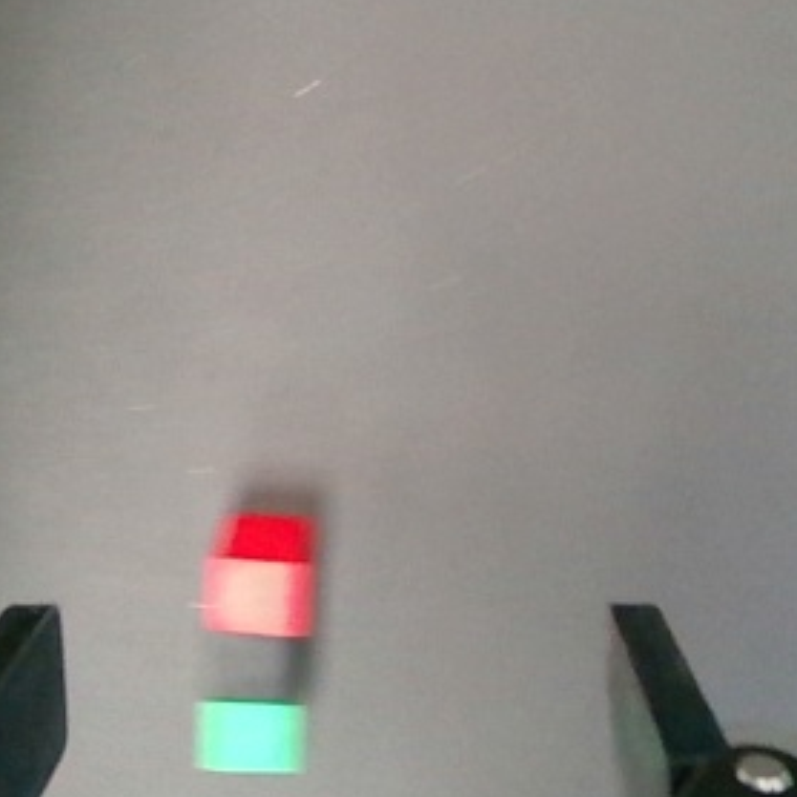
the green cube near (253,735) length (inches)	2
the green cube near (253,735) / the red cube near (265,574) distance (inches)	4
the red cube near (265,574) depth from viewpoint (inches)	17
